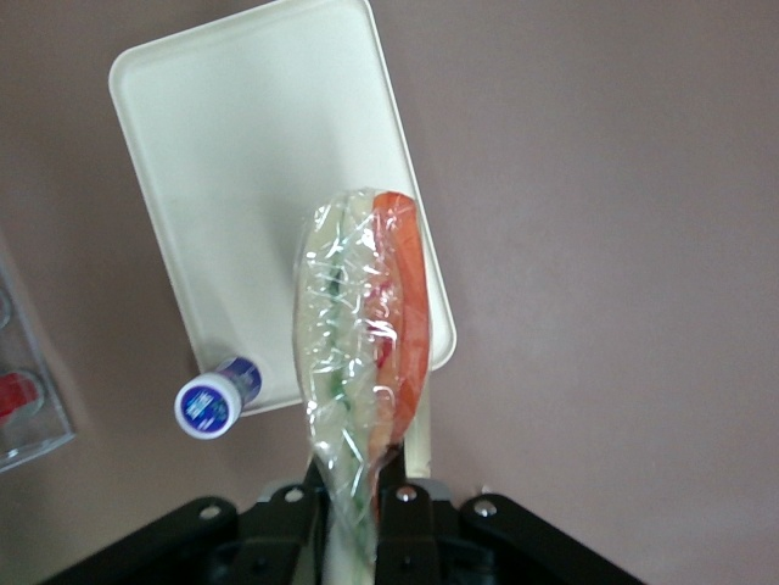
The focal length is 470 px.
The sandwich seen at x=363, y=330: how wide?
[1] 2.1 cm [2] 3.8 cm
Answer:
2
Looking at this picture, how long is the sandwich seen at x=363, y=330?
[1] 10.4 cm [2] 22.3 cm
Answer:
1
how far is the sandwich seen at x=363, y=330 from the tray seen at x=261, y=184 in real life
[1] 6.9 cm [2] 12.1 cm [3] 37.3 cm [4] 21.2 cm
Answer:
3
how far away is the blue-capped jar seen at x=214, y=400 from the camera in this shot
[1] 41.0 cm [2] 63.4 cm
Answer:
1
Depth to the tray seen at x=261, y=184, please.
[1] 46.5 cm [2] 194.5 cm [3] 95.1 cm [4] 397.7 cm
Answer:
1
